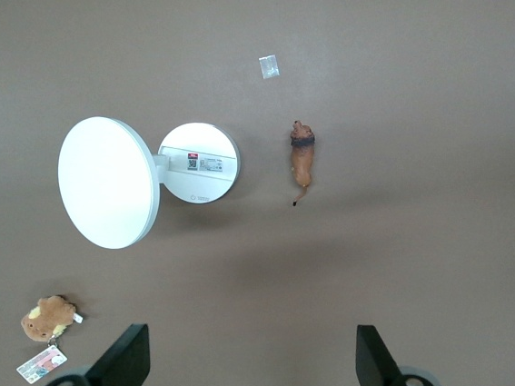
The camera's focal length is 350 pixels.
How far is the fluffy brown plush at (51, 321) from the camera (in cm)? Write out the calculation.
Real size ≈ 5.7 cm
Edge pixels: (37, 307), (62, 332)
Size in the image = √((62 − 37)² + (332 − 307)²) = 35 px
Depth = focal length × real size ÷ size in the image = 350 × 5.7 ÷ 35 = 57.0 cm
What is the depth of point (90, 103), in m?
0.53
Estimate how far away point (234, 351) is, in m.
0.60
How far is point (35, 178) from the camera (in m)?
0.55
